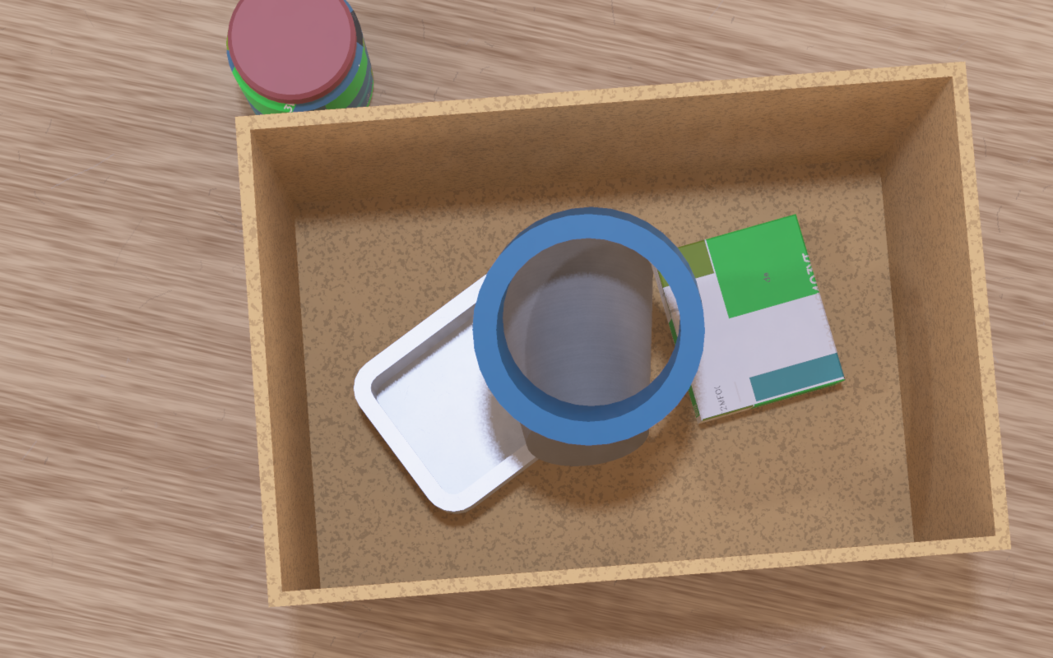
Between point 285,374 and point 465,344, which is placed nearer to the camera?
point 285,374

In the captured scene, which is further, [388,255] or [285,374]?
[388,255]

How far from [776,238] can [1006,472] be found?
0.16 metres

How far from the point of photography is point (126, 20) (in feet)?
4.29

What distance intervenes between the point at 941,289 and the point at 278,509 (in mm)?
305

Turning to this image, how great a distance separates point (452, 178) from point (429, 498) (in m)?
0.15

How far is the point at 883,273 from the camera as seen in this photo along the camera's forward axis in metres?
1.30

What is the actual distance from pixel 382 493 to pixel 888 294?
26.5 centimetres

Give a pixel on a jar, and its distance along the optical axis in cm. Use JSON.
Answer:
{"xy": [299, 56], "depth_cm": 118.7}

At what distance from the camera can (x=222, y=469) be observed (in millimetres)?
1288

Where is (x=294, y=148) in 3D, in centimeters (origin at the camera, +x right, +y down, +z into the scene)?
(-10.0, -7.7, 113.5)

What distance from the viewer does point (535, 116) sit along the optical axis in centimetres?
110.3

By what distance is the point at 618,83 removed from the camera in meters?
1.31

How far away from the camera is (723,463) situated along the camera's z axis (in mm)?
1287

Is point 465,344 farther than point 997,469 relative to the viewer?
Yes

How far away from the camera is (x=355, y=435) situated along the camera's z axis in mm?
1287

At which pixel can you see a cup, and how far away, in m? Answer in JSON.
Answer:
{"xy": [582, 335], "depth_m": 1.152}

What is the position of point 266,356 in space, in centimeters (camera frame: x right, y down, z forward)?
(-10.6, 1.1, 107.4)

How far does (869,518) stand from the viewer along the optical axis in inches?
50.57
